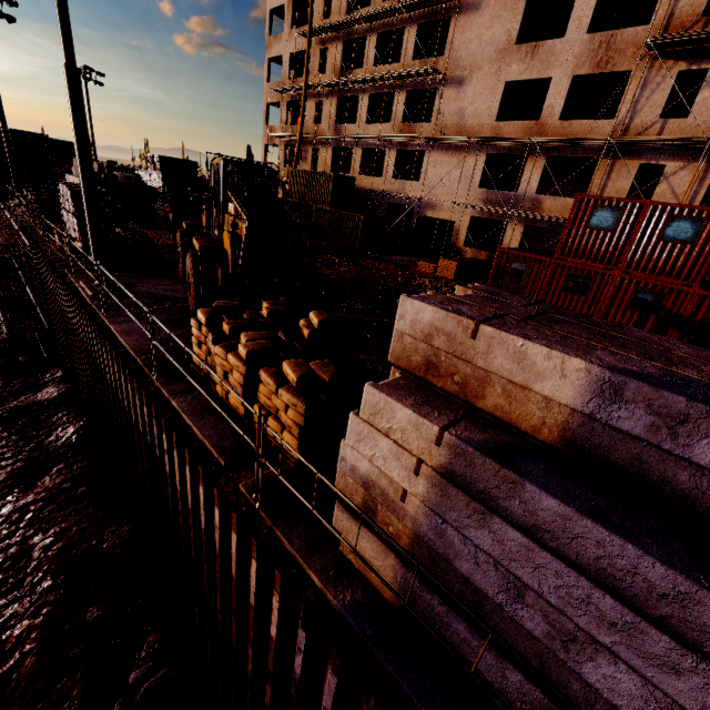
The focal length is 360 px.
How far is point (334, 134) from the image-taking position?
33.4m

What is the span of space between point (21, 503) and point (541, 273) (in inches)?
835

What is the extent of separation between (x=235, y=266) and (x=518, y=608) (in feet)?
25.7

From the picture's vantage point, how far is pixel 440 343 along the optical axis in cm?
340

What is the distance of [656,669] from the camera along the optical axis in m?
2.07

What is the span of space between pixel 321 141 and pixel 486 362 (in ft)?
126

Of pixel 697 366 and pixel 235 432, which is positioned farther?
pixel 235 432

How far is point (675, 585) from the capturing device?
1.95m

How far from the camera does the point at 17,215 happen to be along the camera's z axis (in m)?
20.8

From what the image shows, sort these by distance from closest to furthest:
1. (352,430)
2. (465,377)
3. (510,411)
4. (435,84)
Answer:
1. (510,411)
2. (465,377)
3. (352,430)
4. (435,84)

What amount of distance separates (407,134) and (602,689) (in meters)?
30.2

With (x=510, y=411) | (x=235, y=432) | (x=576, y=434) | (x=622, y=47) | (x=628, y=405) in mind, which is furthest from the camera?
(x=622, y=47)

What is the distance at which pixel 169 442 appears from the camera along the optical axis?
20.4ft

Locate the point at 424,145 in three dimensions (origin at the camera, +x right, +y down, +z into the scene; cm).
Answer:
(532, -1605, 2725)

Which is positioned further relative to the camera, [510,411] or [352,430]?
[352,430]

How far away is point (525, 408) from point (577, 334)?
0.91m

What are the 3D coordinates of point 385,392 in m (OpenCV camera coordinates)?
(0.28, 0.35, 3.30)

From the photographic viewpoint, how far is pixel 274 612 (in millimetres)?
4223

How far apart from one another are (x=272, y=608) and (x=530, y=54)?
96.5ft

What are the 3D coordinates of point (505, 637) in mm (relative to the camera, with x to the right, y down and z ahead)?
(1191, 2237, 2812)

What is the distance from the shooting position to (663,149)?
1791 centimetres

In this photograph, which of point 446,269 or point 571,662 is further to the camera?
point 446,269

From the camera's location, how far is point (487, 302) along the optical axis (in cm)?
389
